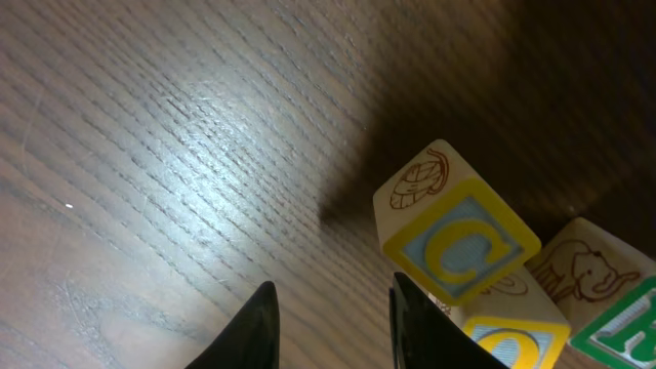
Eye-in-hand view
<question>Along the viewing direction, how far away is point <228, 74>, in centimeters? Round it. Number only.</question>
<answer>10</answer>
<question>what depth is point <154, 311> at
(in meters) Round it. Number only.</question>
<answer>0.14</answer>
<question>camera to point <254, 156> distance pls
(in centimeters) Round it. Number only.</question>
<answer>11</answer>
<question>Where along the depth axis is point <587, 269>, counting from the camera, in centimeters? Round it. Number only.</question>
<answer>10</answer>
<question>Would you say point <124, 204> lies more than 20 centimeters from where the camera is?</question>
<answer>No.</answer>
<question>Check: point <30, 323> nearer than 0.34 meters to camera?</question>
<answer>Yes.</answer>
